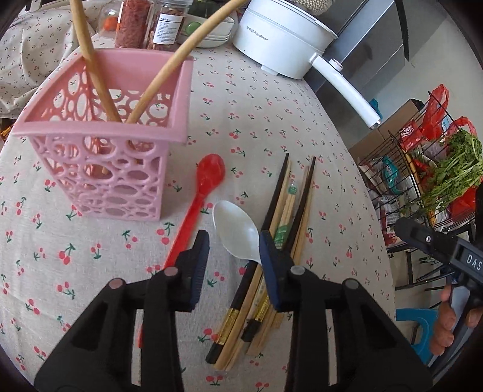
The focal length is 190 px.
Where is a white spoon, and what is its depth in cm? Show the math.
Location: (237, 232)
Edges: (222, 200), (251, 259)
Size in pixels = sqrt((251 - 222)^2 + (259 - 200)^2) = 66 px
True size ≈ 5.6 cm
Depth = focal length * true size / size in pixels = 190 * 5.6 / 66 = 16.1 cm
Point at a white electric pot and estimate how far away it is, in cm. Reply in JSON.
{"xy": [277, 34], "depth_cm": 27.4}
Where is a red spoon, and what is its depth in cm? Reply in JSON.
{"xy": [210, 170], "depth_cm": 17.2}
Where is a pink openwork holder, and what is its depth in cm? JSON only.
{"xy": [109, 168], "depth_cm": 6.8}
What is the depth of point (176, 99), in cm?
6.6
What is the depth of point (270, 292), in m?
0.077
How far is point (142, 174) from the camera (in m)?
0.078
